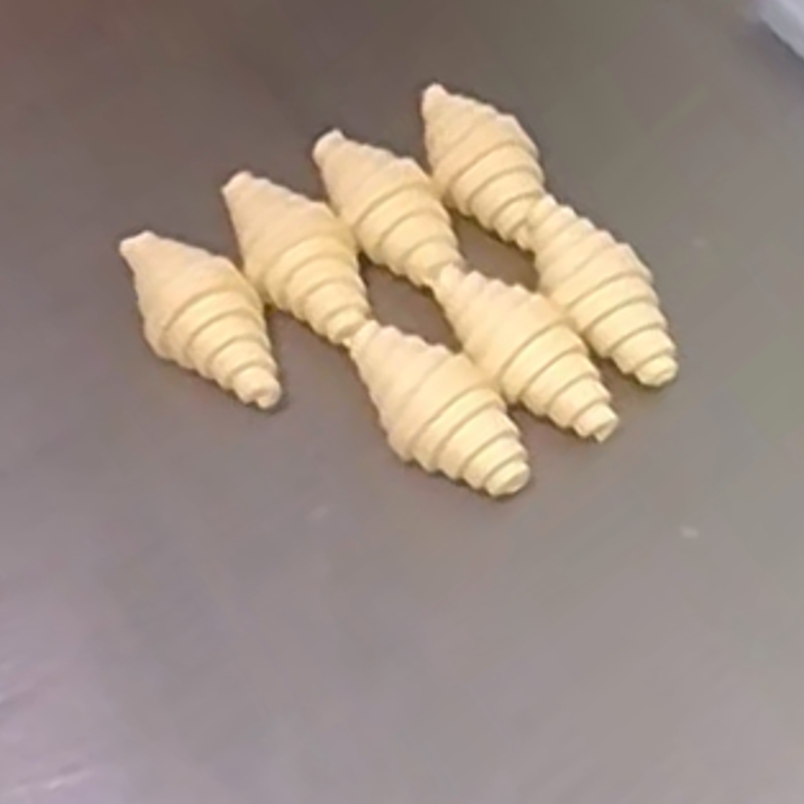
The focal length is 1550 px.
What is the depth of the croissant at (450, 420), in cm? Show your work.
Edge pixels: (353, 363), (526, 450)
Actual size: about 8.2 cm
Size in pixels = sqrt((526 - 353)^2 + (450 - 363)^2) = 194 px
Distance from the camera = focal length * actual size / size in pixels = 1550 * 8.2 / 194 = 65.5 cm
